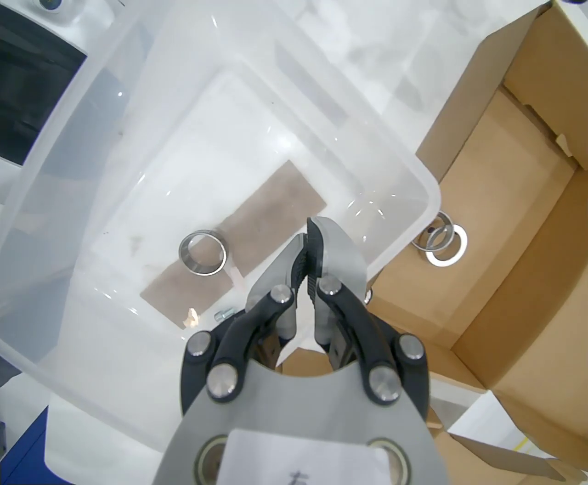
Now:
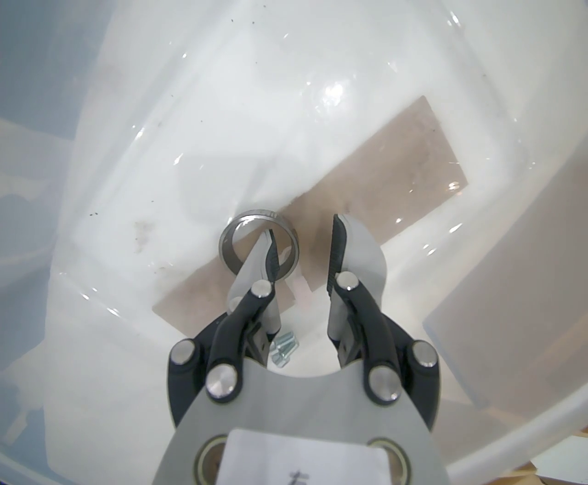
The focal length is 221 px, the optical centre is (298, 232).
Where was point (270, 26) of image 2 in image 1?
[202, 131]
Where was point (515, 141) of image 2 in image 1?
[352, 179]
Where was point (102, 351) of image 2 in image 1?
[102, 332]
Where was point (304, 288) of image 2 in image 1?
[238, 276]
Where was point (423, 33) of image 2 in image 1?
[283, 129]
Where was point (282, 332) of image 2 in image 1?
[228, 309]
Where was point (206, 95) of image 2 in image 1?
[171, 166]
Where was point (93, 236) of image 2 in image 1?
[104, 246]
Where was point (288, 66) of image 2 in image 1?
[214, 150]
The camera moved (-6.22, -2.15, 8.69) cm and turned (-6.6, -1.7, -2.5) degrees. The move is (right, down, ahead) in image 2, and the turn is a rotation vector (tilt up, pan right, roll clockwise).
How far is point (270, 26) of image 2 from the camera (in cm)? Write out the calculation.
Match in image 1: (202, 131)
Lens distortion: too large to triangulate
Estimated depth ≈ 9.4 cm
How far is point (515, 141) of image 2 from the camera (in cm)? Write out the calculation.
Match in image 1: (352, 179)
Lens distortion: too large to triangulate
Estimated depth ≈ 11.9 cm
